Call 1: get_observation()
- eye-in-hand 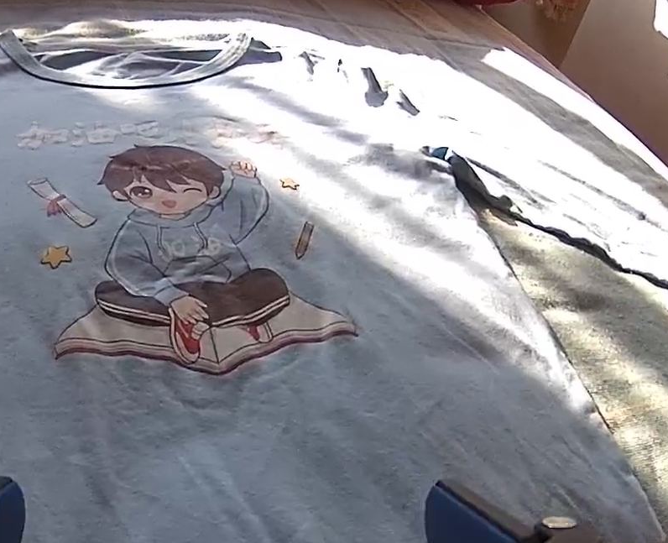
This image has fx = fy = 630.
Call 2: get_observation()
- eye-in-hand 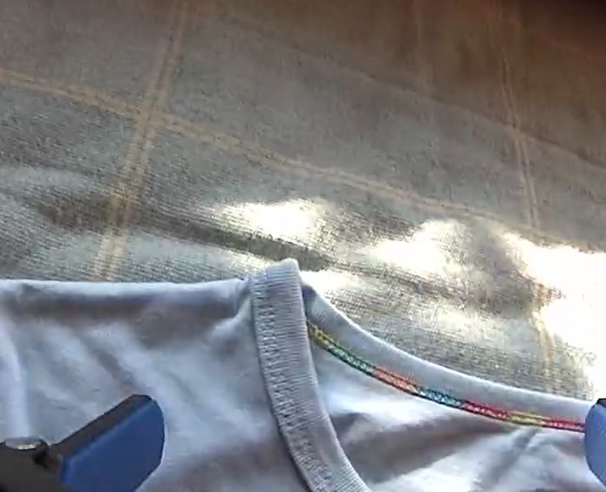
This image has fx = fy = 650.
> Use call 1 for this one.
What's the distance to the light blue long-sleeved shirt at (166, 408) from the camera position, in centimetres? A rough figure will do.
22 centimetres
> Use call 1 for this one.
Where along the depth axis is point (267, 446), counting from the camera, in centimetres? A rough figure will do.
22 centimetres
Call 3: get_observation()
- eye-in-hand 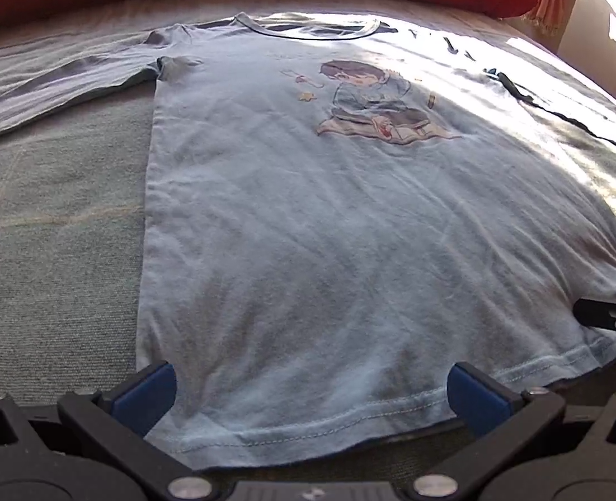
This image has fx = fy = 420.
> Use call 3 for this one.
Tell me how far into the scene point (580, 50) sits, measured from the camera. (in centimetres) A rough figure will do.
150 centimetres
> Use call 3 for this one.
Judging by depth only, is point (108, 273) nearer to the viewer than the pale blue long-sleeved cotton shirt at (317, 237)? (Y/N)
Y
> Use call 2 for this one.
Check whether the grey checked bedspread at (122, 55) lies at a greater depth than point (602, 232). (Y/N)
N
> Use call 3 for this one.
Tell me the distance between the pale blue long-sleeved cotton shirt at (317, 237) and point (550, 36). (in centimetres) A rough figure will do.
219 centimetres
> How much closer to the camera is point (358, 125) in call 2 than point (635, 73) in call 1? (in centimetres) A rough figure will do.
141 centimetres
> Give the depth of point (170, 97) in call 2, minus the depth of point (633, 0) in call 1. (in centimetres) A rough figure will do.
-141 centimetres
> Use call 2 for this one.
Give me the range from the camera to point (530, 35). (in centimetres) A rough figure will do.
32 centimetres
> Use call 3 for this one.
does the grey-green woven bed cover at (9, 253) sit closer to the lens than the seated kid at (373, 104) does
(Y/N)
Y
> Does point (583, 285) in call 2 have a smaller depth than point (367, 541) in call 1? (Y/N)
N
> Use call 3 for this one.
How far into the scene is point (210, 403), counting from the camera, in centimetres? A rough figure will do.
16 centimetres
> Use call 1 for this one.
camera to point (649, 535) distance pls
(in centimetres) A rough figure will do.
25 centimetres
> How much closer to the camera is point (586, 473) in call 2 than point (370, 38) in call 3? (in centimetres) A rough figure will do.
29 centimetres
